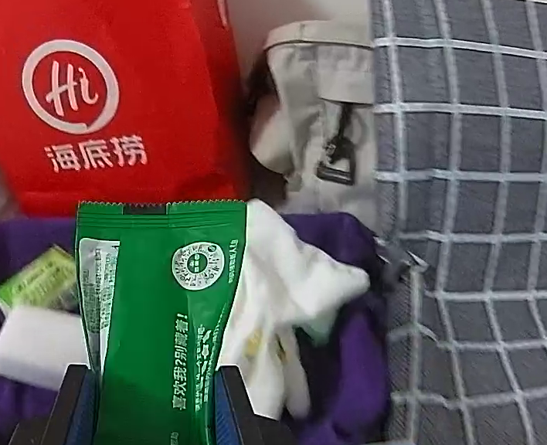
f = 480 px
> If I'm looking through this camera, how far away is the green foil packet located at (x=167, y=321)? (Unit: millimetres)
It's about 121 millimetres away.
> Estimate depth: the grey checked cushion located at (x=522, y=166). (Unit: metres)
Close to 0.299 metres.
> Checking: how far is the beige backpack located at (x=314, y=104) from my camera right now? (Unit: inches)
The camera is 14.6 inches from the beige backpack located at (x=314, y=104).
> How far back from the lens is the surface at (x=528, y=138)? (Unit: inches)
Its depth is about 11.6 inches.
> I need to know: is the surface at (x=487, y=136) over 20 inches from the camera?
No.
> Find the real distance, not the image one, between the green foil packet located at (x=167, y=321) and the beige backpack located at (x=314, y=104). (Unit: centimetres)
28.4 centimetres or so.
